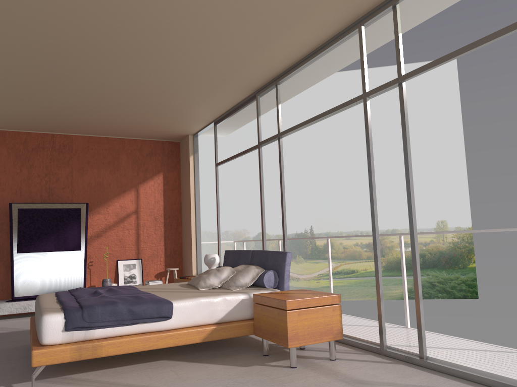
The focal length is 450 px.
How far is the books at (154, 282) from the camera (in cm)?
819.1
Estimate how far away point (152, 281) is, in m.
8.187
